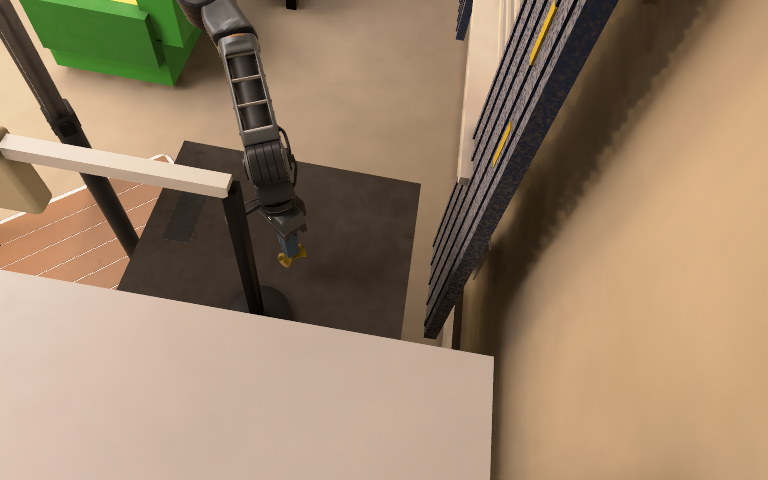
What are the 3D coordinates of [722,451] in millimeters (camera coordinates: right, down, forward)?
(354, 221, 561)

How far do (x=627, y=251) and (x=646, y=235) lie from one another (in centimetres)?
5.6

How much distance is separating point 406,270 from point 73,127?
2.599 feet

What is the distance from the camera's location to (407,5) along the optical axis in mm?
3080

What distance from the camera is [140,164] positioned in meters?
0.706

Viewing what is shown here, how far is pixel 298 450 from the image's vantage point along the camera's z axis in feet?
1.427

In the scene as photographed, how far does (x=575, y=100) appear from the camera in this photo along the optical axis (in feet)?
4.006

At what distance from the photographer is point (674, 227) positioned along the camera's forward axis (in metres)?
0.726

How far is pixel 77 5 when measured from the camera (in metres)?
2.138

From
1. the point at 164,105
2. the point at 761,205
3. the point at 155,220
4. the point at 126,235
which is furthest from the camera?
the point at 164,105

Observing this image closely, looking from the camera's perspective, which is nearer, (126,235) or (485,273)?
(126,235)

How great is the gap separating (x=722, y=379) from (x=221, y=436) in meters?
0.519

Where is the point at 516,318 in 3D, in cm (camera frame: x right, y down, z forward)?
(33.9, 20.1, 137.2)

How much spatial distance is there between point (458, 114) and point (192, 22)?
1.818 meters

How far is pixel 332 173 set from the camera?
51.58 inches

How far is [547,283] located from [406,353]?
77.8 centimetres

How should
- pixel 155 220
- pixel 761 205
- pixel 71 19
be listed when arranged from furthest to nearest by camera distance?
pixel 71 19 → pixel 155 220 → pixel 761 205

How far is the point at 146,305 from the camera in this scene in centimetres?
48.4

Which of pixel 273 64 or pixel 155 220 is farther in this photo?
pixel 273 64

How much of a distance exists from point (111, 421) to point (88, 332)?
8.3cm

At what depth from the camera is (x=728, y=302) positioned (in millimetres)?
592

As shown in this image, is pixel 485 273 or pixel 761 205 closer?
pixel 761 205

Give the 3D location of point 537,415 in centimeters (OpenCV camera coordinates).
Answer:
(31.6, 36.2, 110.4)
